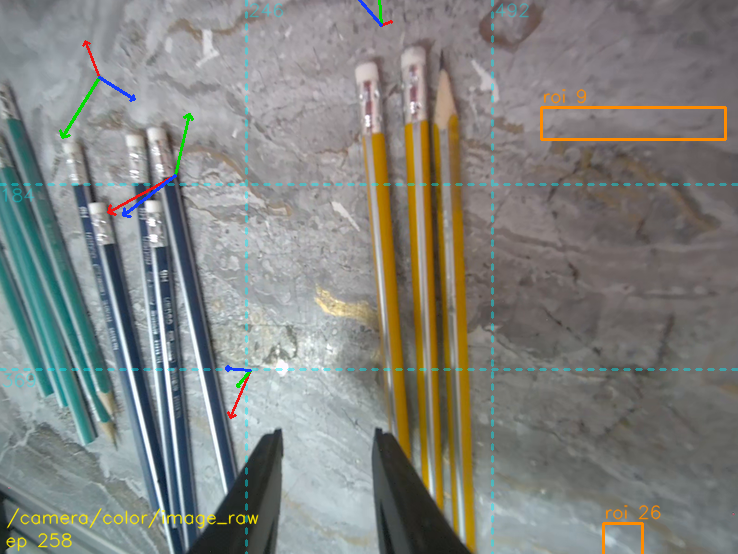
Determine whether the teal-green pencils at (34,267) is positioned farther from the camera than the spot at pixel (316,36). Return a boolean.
True
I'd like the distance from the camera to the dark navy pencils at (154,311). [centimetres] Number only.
13.6
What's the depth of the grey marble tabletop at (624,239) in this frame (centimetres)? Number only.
9.4
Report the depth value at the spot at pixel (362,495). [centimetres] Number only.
13.1
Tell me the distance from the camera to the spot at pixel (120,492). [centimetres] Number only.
17.8
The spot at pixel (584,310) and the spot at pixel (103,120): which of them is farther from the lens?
spot at pixel (103,120)
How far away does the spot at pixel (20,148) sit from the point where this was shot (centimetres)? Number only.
14.4
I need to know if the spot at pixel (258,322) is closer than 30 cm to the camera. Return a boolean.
True
